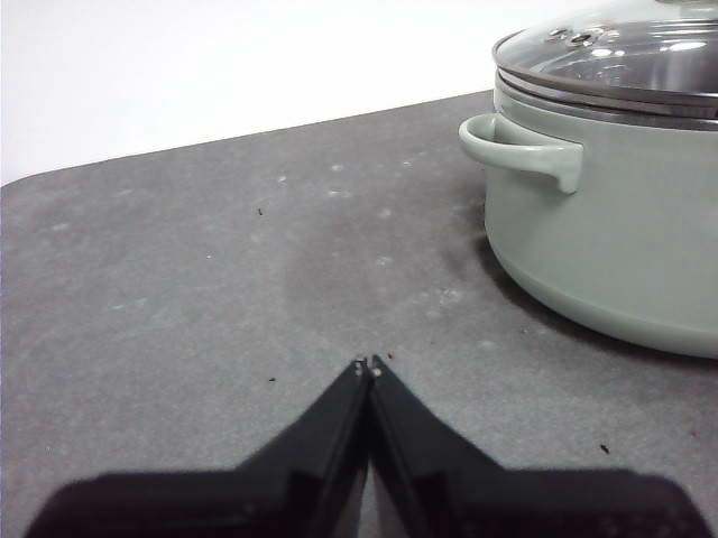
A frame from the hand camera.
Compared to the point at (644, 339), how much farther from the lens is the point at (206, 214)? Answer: Approximately 254 millimetres
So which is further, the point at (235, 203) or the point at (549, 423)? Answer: The point at (235, 203)
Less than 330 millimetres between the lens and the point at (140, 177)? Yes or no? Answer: No
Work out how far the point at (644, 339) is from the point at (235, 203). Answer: Approximately 403 millimetres
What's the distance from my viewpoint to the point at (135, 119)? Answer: Approximately 700 millimetres
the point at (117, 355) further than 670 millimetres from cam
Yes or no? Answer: No
